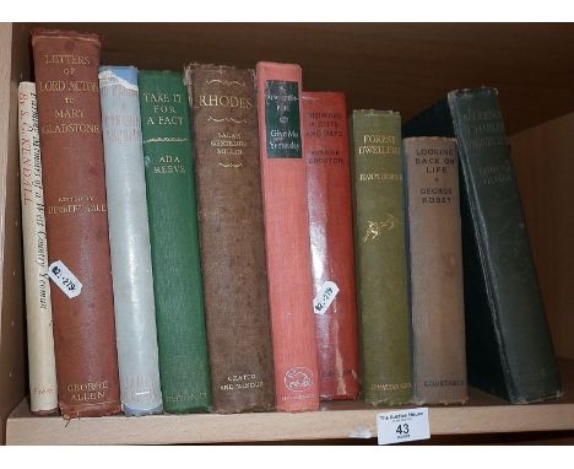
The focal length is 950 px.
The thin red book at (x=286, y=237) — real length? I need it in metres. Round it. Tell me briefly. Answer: The object referred to as the thin red book at (x=286, y=237) is roughly 0.22 meters long.
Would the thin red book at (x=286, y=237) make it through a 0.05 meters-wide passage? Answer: yes
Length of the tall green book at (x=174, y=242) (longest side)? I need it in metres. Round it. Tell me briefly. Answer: At full length, the tall green book at (x=174, y=242) measures close to 0.22 meters.
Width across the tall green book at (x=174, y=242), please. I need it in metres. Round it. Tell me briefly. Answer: The breadth of the tall green book at (x=174, y=242) is about 0.03 meters.
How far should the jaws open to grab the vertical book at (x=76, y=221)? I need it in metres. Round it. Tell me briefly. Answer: To grasp the vertical book at (x=76, y=221), the gripper must open about 0.04 meters.
